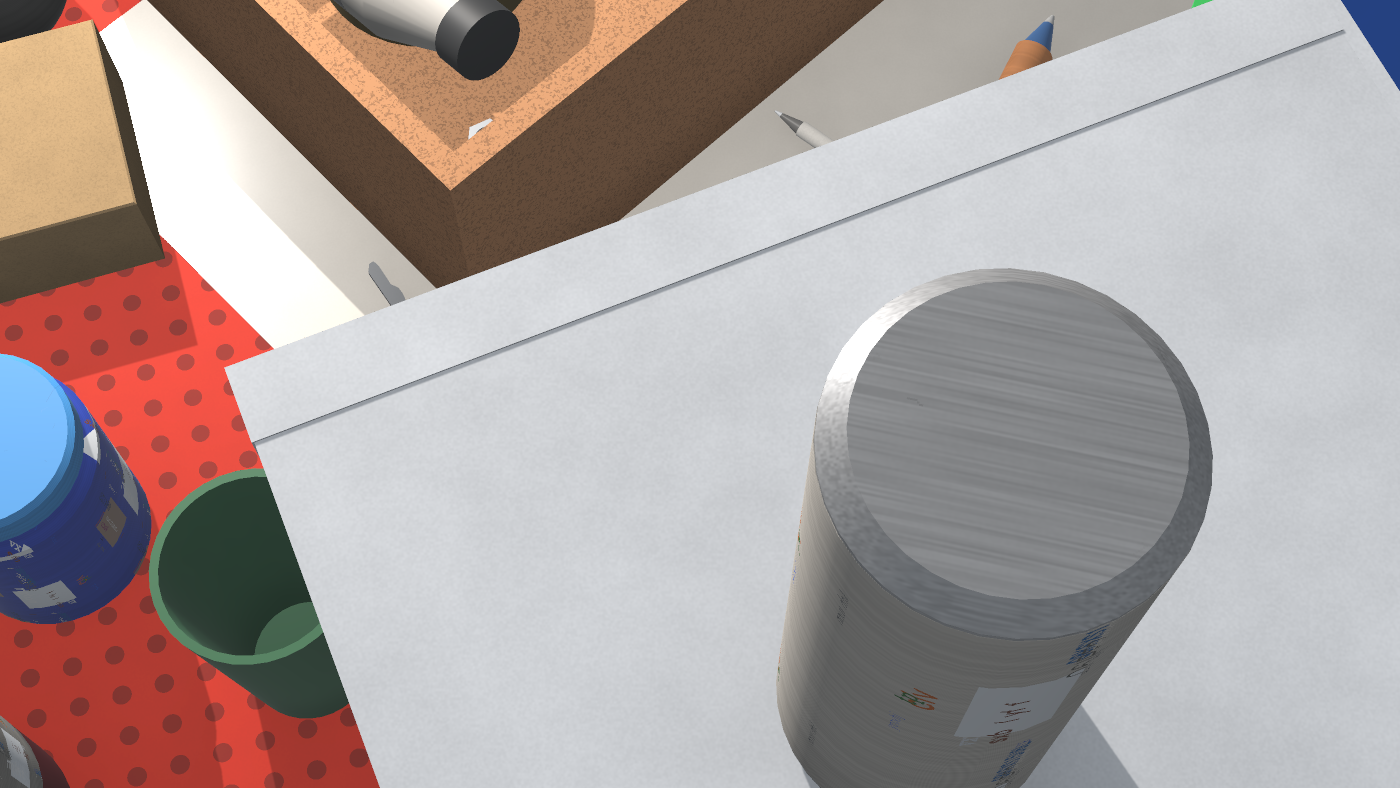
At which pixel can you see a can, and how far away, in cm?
(981,527), 26.1 cm

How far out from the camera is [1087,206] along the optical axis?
431 mm

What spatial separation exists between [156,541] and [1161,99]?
37.3 centimetres

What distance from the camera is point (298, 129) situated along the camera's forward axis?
821 millimetres

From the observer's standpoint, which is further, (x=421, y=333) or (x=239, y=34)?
(x=239, y=34)

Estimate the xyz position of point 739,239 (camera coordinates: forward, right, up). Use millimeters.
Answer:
(427, 8, 33)

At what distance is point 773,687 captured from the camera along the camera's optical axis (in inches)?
15.34

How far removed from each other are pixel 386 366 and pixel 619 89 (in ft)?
1.151

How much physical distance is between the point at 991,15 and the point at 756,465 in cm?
51.4

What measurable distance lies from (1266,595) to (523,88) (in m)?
0.524

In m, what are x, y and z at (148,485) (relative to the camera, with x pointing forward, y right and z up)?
(0.790, -0.215, -0.036)

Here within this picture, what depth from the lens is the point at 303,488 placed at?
405mm

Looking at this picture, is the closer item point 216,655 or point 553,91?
point 216,655

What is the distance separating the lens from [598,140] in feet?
2.511

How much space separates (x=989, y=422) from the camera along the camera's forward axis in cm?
26.6

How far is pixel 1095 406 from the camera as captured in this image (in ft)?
0.877

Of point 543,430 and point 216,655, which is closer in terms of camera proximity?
point 543,430

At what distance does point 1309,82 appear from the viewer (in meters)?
0.443
